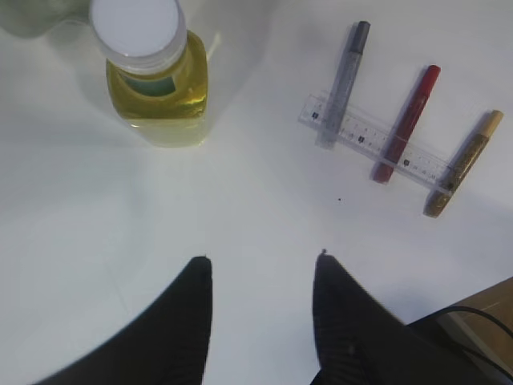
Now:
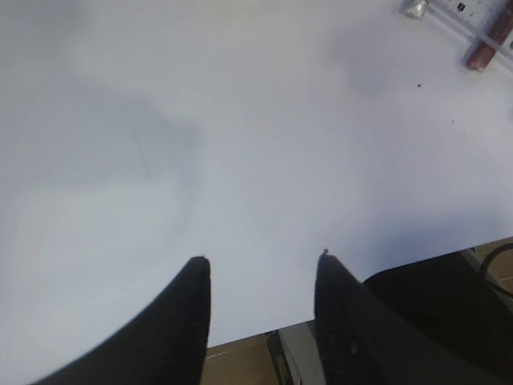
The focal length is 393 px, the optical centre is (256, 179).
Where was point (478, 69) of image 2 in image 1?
[383, 182]
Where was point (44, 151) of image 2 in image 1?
[33, 299]
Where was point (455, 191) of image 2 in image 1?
[383, 281]
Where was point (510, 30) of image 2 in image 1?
[402, 152]
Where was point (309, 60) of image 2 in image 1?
[250, 192]
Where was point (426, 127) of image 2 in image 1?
[350, 233]
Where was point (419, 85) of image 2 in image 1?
[339, 199]
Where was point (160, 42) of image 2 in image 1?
[127, 195]
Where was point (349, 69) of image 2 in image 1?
[282, 195]
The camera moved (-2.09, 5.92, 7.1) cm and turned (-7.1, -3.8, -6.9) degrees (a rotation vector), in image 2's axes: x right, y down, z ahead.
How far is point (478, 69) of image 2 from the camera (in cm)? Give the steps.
In image 1: (383, 182)
Lens distortion: small
Corrected for the turn = (383, 182) rotated by (7.1, 3.8, 6.9) degrees = (415, 150)
Disparity in y = 150 - 69 = 81 px
Pixels from centre = 150 - 179 = -29 px
Depth = (focal length · move down - pixels from centre · move ahead) / disparity = (393 · 5.92 - (-29) · 7.1) / 81 = (2326.56 - (-205.9)) / 81 = 2532.46 / 81 = 31.3 cm
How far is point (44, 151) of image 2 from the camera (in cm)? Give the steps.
In image 1: (33, 299)
Lens distortion: small
Corrected for the turn = (33, 299) rotated by (7.1, 3.8, 6.9) degrees = (62, 220)
Disparity in y = 220 - 151 = 69 px
Pixels from centre = 220 - 179 = 41 px
Depth = (focal length · move down - pixels from centre · move ahead) / disparity = (393 · 5.92 - 41 · 7.1) / 69 = (2326.56 - 291.1) / 69 = 2035.46 / 69 = 29.5 cm
